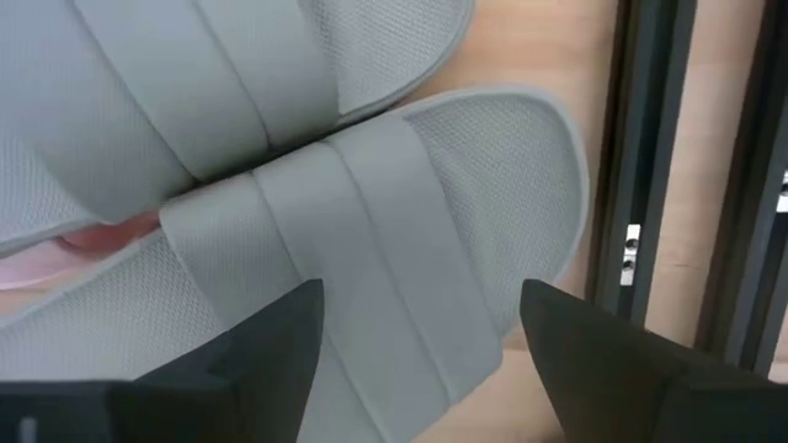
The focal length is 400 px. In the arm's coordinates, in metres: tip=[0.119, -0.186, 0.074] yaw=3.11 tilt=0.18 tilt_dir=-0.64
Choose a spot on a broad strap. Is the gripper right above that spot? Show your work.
Broad strap: at (357, 211)
Where the gripper would land: (432, 264)
Gap right in the picture ≈ -0.023 m
Gap up in the picture ≈ 0.019 m
Picture right, in the arm's axes = (cos(yaw), sin(yaw)) = (cos(3.11), sin(3.11)) = (-1.000, 0.032)
Picture up, in the arm's axes = (-sin(yaw), cos(yaw)) = (-0.032, -1.000)
Move = gap right × picture right + gap up × picture up = -0.023 × (-1.000, 0.032) + 0.019 × (-0.032, -1.000) = (0.022, -0.020) m
Target = tip + move = (0.119, -0.186) + (0.022, -0.020) = (0.141, -0.206) m
Length of the move = √(0.022² + (-0.020)²) = 0.030 m
Lined up (within 0.02 m)? 0.030 ≥ 0.02, so no
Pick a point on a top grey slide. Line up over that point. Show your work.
Top grey slide: at (368, 234)
Where the gripper would land: (432, 264)
Gap right in the picture ≈ -0.020 m
Gap up in the picture ≈ 0.011 m
Picture right, in the arm's axes = (cos(yaw), sin(yaw)) = (cos(3.11), sin(3.11)) = (-1.000, 0.032)
Picture up, in the arm's axes = (-sin(yaw), cos(yaw)) = (-0.032, -1.000)
Move = gap right × picture right + gap up × picture up = -0.020 × (-1.000, 0.032) + 0.011 × (-0.032, -1.000) = (0.020, -0.012) m
Target = tip + move = (0.119, -0.186) + (0.020, -0.012) = (0.139, -0.198) m
Length of the move = √(0.020² + (-0.012)²) = 0.023 m
Lined up before the move (within 0.02 m)? 0.023 ≥ 0.02, so no
